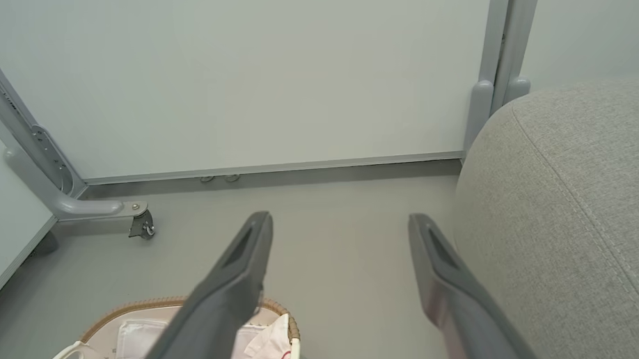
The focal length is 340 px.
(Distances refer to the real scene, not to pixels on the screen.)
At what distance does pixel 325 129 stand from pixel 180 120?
0.31 m

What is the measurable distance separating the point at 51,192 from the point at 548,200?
0.88m

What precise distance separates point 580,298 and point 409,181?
22.74 inches

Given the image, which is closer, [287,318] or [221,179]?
[287,318]

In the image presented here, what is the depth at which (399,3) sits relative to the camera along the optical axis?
0.58 meters

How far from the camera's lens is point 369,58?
24.96 inches

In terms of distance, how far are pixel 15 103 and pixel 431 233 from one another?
0.94 m

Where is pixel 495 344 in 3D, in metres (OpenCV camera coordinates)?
(0.034, 0.032, 0.064)

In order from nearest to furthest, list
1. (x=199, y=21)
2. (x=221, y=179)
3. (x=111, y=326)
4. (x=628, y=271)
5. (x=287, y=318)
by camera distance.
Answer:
(x=628, y=271)
(x=287, y=318)
(x=111, y=326)
(x=199, y=21)
(x=221, y=179)

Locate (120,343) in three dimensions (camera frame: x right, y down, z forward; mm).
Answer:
(-271, 223, 455)

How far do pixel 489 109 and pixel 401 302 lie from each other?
40.7 cm

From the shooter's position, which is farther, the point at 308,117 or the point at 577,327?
the point at 308,117

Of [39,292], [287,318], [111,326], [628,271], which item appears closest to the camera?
[628,271]

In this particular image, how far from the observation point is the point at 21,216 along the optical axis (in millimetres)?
680

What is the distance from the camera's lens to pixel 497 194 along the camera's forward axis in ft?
1.15

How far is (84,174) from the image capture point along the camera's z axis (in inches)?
33.49

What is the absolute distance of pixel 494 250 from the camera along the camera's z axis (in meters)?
0.34

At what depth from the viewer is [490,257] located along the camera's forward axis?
1.147 feet

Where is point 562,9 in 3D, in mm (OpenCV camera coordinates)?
(405, -284, 561)

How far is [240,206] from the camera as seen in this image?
2.676 feet

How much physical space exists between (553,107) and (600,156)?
0.313 feet

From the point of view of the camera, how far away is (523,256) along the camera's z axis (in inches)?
11.45

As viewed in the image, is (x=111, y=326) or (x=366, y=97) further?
(x=366, y=97)
